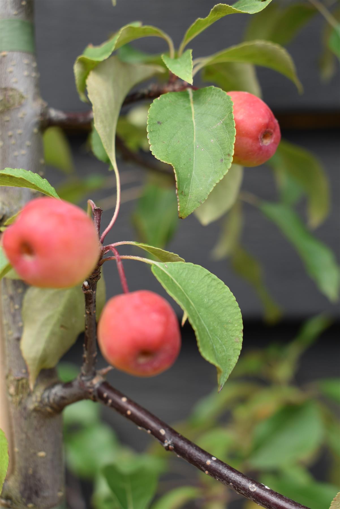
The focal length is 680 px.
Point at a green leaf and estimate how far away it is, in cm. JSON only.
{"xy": [193, 140], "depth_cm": 24.8}
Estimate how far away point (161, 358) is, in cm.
24.9
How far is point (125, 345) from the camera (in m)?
0.24
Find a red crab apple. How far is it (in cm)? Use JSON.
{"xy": [139, 333], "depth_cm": 23.9}
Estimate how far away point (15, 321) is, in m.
0.29
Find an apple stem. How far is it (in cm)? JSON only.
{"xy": [119, 269], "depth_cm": 25.3}
